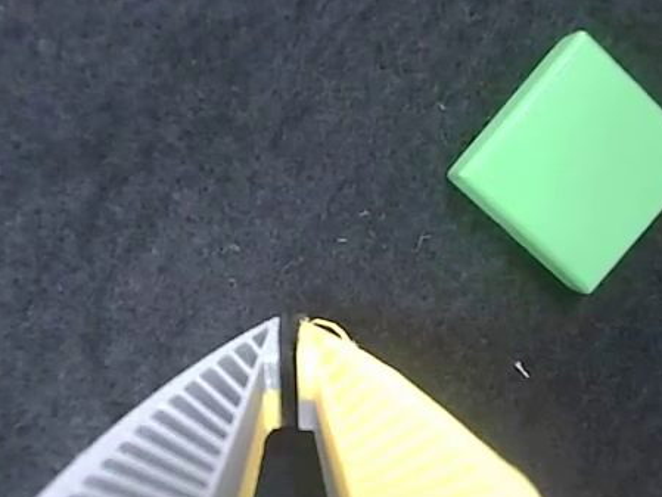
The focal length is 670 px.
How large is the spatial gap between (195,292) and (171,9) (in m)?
0.052

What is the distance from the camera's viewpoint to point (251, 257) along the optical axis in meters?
0.126

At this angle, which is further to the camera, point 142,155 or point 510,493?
point 142,155

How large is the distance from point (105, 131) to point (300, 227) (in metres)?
0.039

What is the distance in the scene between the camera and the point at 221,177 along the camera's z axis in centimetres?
12.4

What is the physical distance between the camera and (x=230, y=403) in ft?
0.339

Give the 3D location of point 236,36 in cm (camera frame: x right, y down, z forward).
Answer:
(-1.7, -3.9, 12.2)

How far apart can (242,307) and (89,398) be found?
0.033 meters

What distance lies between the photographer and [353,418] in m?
0.101

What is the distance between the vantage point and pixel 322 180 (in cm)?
12.6

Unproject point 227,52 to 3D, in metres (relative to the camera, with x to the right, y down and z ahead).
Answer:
(-0.019, -0.036, 0.122)

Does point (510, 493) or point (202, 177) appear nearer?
point (510, 493)

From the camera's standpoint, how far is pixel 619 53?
13.0cm

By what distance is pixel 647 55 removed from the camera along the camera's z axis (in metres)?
0.131

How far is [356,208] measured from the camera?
0.128 m

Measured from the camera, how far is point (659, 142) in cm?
12.5

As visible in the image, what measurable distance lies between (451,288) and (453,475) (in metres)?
0.048

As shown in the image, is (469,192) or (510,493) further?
(469,192)

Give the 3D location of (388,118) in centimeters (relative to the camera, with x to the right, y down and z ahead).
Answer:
(1.1, -2.5, 12.6)
